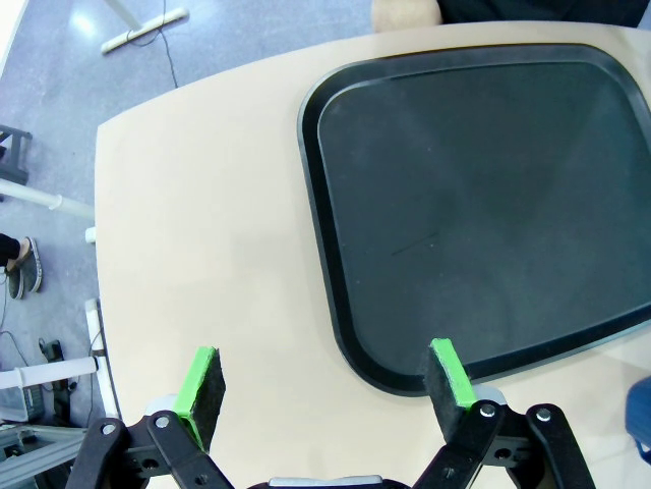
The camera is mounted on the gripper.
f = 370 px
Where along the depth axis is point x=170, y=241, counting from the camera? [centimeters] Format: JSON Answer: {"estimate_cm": 29.3}
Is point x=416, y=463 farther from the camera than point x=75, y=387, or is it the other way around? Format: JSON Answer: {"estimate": "point x=75, y=387"}
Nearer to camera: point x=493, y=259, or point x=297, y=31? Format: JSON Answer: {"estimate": "point x=493, y=259"}
